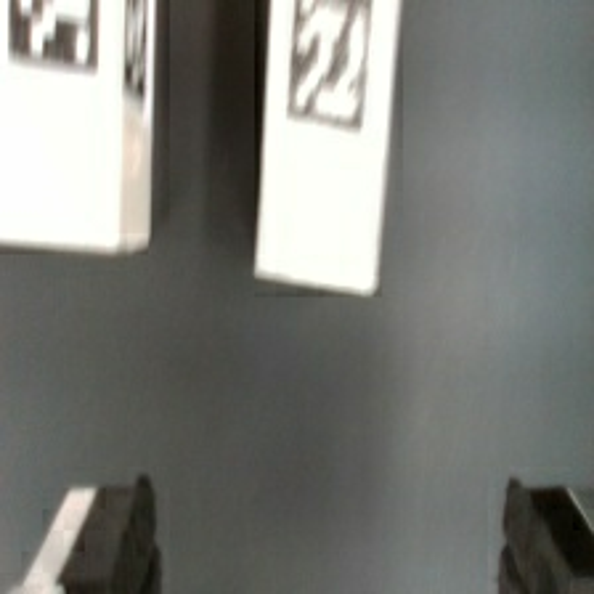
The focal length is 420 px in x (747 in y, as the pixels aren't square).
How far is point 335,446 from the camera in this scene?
13.6 cm

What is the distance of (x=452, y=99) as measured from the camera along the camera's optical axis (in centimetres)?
13.4

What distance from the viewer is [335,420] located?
135 mm

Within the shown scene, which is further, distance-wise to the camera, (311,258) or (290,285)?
(290,285)

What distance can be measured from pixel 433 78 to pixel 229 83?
0.209 feet

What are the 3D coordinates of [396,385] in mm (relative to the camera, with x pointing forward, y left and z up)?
(137, -31, -17)

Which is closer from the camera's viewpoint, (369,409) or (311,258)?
(311,258)

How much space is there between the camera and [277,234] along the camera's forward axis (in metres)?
0.101

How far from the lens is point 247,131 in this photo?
0.127m

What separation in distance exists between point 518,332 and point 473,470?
3.0cm

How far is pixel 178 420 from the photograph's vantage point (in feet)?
0.425

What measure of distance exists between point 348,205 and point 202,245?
49 millimetres

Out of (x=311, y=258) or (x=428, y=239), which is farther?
(x=428, y=239)

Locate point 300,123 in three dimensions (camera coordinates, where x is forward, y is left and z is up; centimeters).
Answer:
(9.9, 0.0, 2.3)

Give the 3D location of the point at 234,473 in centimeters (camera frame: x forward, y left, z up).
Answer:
(13.2, 2.1, -3.2)

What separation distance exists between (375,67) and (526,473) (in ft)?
0.321

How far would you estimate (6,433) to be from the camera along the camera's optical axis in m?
0.124

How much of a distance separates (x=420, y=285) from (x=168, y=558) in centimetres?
9.3

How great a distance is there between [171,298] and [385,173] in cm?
7.0

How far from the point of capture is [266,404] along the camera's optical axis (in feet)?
0.434

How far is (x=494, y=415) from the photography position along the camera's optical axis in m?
0.141
